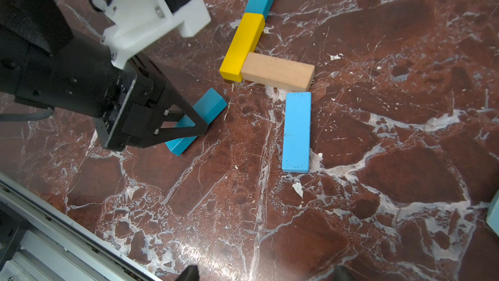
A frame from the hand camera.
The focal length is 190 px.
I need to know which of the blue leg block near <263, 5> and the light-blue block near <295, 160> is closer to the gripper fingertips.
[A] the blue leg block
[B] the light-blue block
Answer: [B]
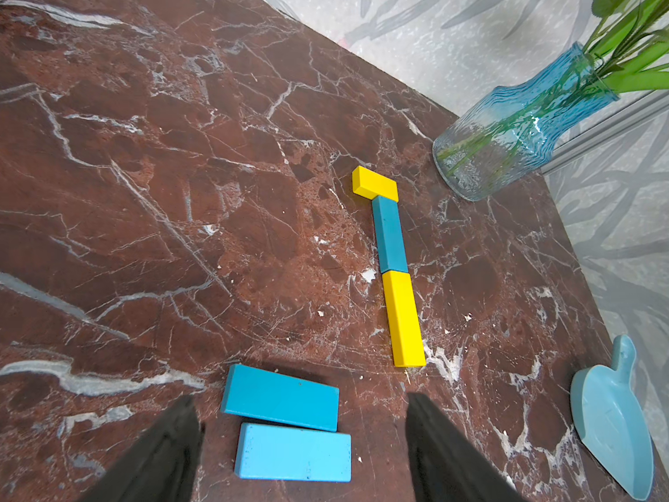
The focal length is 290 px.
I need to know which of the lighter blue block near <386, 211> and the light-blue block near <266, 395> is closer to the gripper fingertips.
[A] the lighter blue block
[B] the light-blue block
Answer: [B]
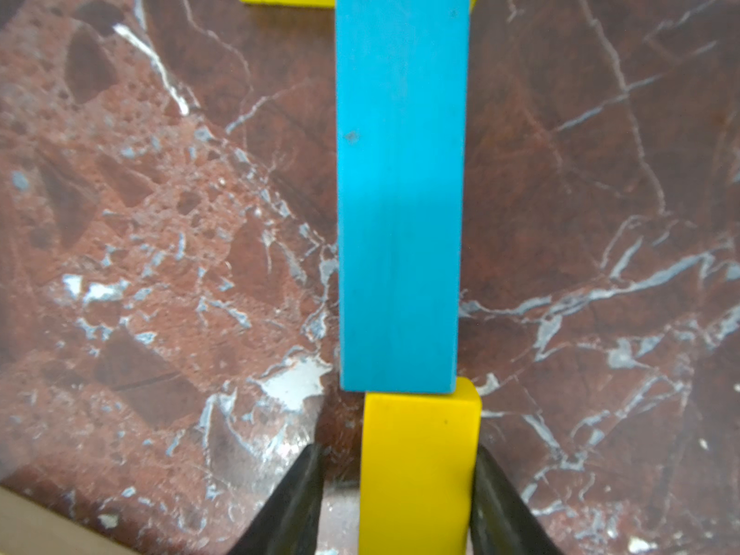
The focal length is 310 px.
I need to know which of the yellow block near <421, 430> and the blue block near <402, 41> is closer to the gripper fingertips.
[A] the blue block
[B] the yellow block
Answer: [B]
